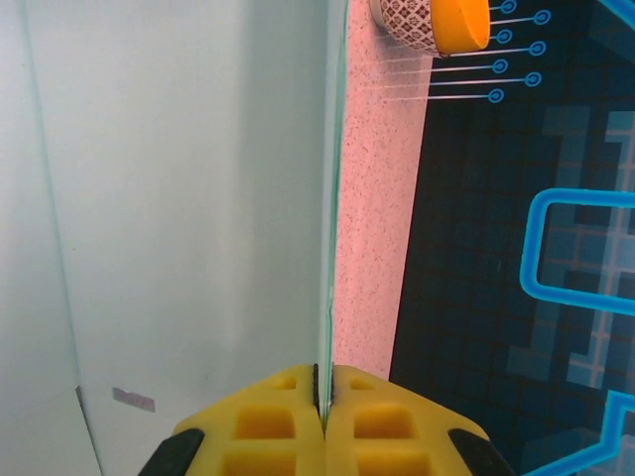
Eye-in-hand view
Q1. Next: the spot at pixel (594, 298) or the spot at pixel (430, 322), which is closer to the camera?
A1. Should be the spot at pixel (594, 298).

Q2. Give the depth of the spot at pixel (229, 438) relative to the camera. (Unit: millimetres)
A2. I'd estimate 60 mm.

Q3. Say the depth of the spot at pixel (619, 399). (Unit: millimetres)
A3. Estimated at 422 mm.

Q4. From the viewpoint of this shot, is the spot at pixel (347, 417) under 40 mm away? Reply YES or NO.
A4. NO

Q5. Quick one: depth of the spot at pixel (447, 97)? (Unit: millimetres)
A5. The camera is 510 mm from the spot at pixel (447, 97).

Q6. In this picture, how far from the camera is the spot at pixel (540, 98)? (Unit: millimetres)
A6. The spot at pixel (540, 98) sits about 461 mm away.

